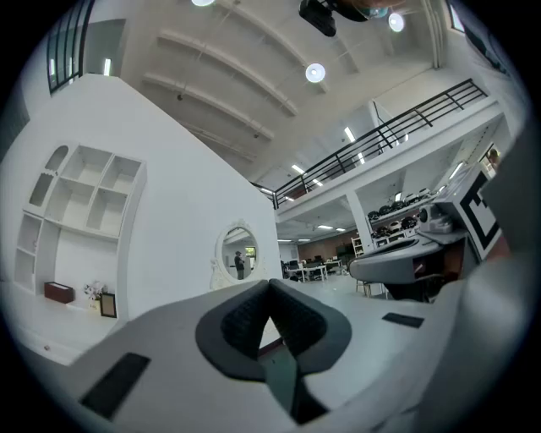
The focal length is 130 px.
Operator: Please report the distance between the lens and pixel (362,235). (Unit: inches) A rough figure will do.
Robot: Around 95 inches.
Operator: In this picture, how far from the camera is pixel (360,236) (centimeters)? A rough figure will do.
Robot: Its depth is about 242 centimeters.
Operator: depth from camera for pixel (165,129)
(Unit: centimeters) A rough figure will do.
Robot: 114 centimeters from the camera.
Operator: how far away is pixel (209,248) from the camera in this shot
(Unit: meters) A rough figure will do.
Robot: It's 1.14 meters away.
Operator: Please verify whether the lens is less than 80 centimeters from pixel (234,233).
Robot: no
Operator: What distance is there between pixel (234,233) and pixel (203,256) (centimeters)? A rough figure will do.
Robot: About 42 centimeters.
